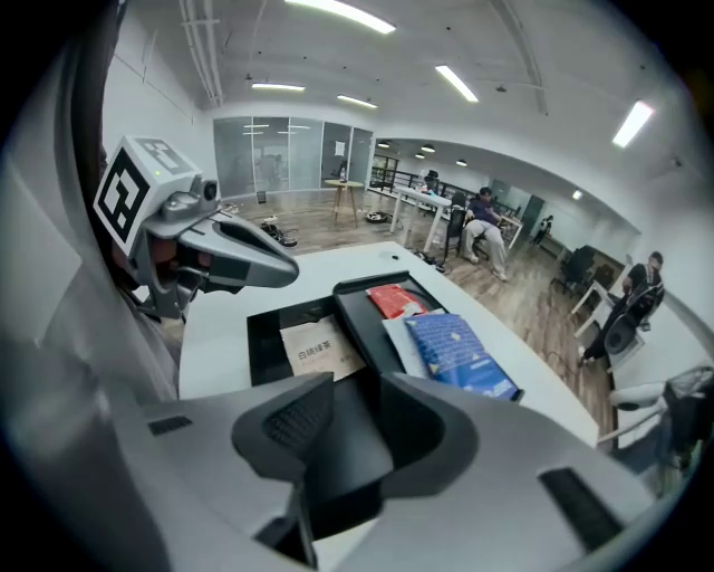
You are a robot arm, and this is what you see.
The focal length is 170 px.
Question: Point (500, 353) and the blue packet at (457, 352): which one is nearer to the camera?
Answer: The blue packet at (457, 352)

Question: Point (224, 272) — depth? No need to be exact.
Answer: 11 centimeters

Question: distance camera point (456, 225)
No need to be exact.
Answer: 203 centimeters

Question: Along the camera's viewing axis, how much farther is point (500, 257) than point (278, 313)? No need to be exact.
Answer: 185 centimeters

Question: What is the distance between the camera and point (311, 249)? No need to be exact.
Answer: 201 centimeters

